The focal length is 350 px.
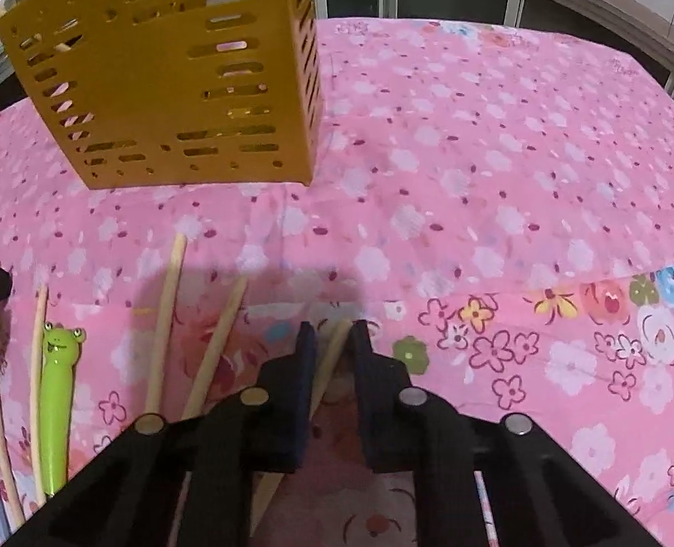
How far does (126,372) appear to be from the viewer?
0.401 ft

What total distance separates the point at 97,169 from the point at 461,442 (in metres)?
0.216

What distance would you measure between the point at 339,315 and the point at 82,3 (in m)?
0.168

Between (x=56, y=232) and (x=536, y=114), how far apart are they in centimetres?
32.3

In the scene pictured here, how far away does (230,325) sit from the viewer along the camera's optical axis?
0.429ft

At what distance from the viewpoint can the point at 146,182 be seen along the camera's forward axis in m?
0.171

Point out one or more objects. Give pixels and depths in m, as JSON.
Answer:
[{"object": "green frog-headed utensil", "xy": [55, 406], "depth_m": 0.105}]

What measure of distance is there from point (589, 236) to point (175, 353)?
20.2cm

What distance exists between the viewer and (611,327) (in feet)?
0.396

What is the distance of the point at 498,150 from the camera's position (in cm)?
17.3

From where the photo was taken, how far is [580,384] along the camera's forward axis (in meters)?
0.111

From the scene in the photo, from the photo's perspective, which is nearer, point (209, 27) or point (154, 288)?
point (209, 27)

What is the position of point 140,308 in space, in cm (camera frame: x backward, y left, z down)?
(-13.6, 8.7, 1.7)

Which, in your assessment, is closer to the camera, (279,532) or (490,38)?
(279,532)

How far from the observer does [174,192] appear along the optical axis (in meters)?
0.168

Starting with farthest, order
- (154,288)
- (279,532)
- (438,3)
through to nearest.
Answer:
(438,3), (154,288), (279,532)

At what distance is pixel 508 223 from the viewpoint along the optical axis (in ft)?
0.490

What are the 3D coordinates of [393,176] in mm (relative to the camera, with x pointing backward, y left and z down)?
(-165, -28, -47)
